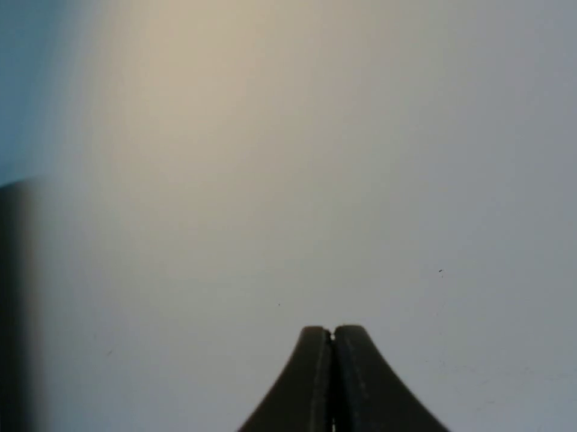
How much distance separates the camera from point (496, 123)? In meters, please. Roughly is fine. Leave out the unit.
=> 0.60
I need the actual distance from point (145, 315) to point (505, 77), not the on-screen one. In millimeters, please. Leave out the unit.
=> 685
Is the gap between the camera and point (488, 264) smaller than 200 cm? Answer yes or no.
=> yes
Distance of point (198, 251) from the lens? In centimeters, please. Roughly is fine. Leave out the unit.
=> 87
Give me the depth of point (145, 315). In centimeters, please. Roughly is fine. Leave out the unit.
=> 95
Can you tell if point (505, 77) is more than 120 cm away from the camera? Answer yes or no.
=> no
